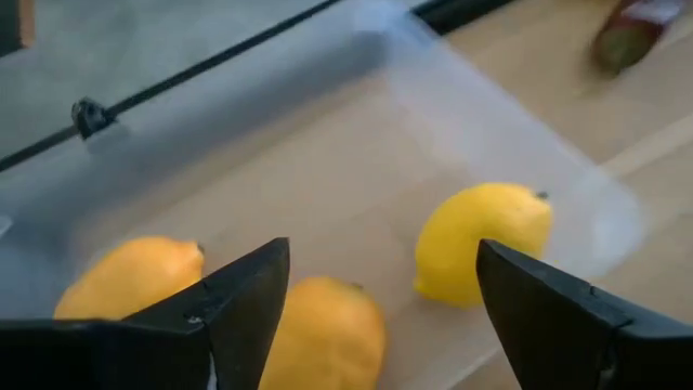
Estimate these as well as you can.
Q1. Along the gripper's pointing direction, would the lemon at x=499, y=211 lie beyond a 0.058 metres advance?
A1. No

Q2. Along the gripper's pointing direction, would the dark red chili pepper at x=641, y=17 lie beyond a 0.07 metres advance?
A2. Yes

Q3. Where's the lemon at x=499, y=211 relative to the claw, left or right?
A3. Going by the photo, right.

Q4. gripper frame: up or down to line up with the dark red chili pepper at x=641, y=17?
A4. It's up.

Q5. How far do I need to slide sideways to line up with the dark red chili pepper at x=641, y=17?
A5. Around 0.167 metres to the right.

